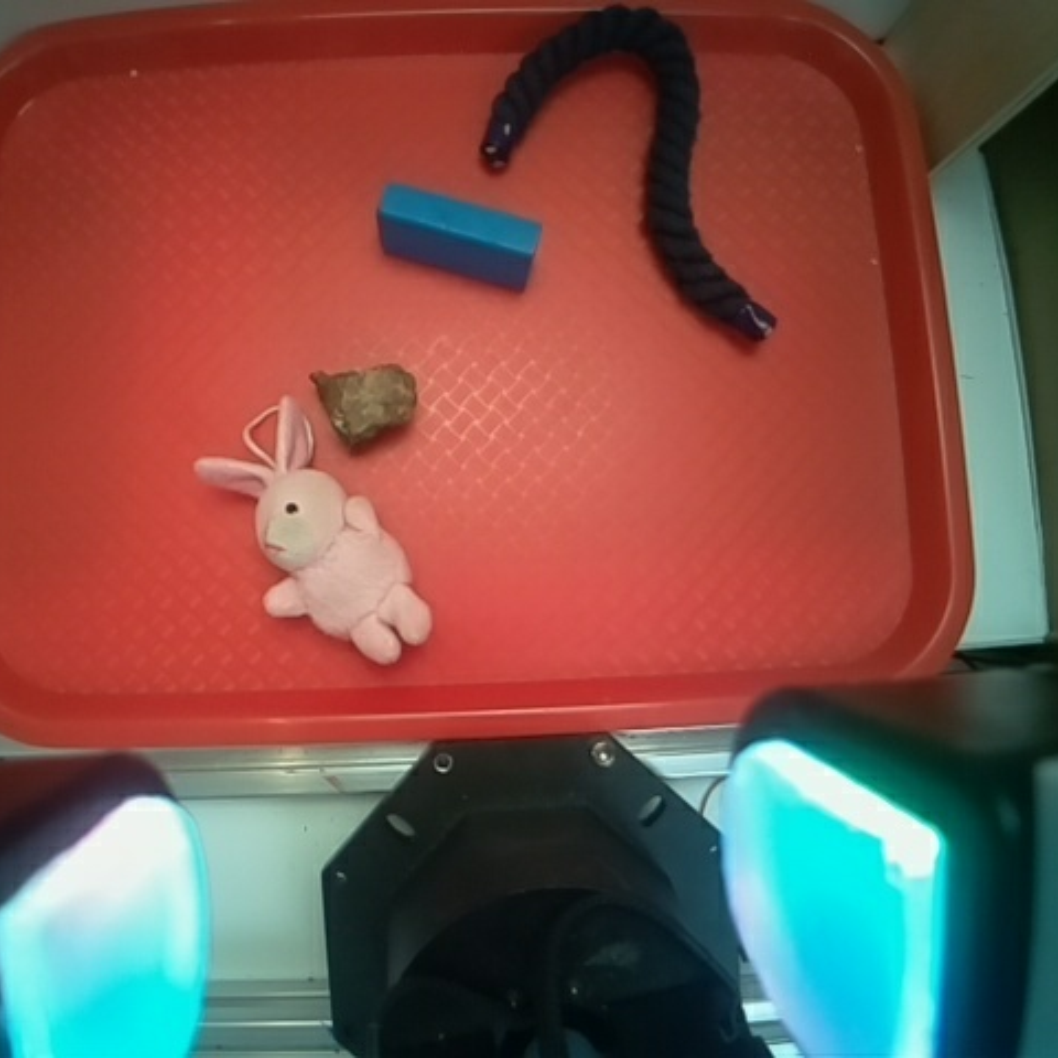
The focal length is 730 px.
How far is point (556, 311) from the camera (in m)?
0.289
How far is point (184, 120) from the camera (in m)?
0.289
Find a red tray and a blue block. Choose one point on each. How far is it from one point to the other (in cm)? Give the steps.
Red tray: at (860, 532), depth ≈ 28.6 cm
Blue block: at (459, 234), depth ≈ 26.3 cm
Difference in the image plane ≈ 19.3 cm
Depth difference = 28.6 − 26.3 = 2.3 cm
Total distance = √(difference in the image plane² + depth difference²) = √(19.3² + 2.3²) = 19.4 cm
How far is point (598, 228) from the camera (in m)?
0.292
